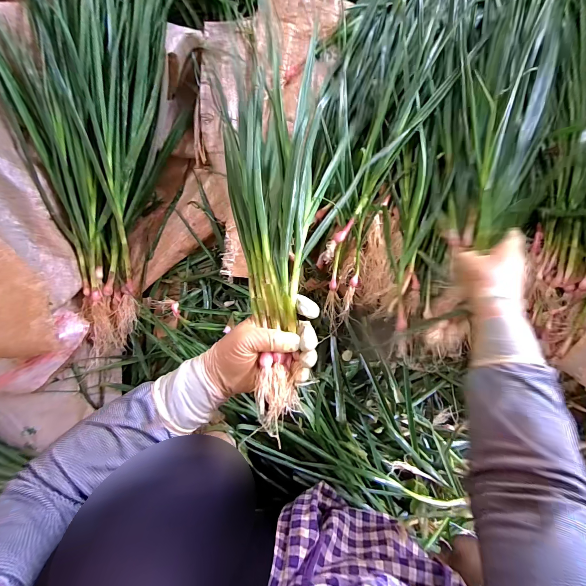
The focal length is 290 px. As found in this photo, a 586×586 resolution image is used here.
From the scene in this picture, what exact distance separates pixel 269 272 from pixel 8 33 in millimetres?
519

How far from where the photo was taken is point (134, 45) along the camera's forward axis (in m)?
0.46

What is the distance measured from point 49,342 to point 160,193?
0.32 metres

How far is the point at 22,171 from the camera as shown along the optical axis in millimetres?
469

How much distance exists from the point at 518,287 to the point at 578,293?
0.15m

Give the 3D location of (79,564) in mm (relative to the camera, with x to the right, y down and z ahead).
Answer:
(-153, 195, 212)

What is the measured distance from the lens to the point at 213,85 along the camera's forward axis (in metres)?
0.53

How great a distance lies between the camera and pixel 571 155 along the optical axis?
0.39m

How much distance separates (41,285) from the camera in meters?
0.40

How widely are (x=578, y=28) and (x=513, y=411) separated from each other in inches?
20.28

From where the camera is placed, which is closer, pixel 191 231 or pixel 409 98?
pixel 409 98

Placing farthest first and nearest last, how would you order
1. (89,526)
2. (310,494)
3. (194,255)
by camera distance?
1. (194,255)
2. (310,494)
3. (89,526)

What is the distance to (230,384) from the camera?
298 mm

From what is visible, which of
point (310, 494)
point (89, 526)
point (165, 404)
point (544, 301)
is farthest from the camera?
point (544, 301)

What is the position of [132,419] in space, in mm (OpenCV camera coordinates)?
(-154, 121, 282)

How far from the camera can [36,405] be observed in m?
0.55

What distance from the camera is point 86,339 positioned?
21.37 inches

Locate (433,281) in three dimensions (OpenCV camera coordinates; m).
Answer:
(0.222, -0.018, 0.457)

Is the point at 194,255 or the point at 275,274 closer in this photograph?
the point at 275,274

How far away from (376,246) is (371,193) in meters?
0.08

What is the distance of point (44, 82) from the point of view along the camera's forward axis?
1.442 feet

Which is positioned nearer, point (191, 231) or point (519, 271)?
point (519, 271)

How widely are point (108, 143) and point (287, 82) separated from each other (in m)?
0.34
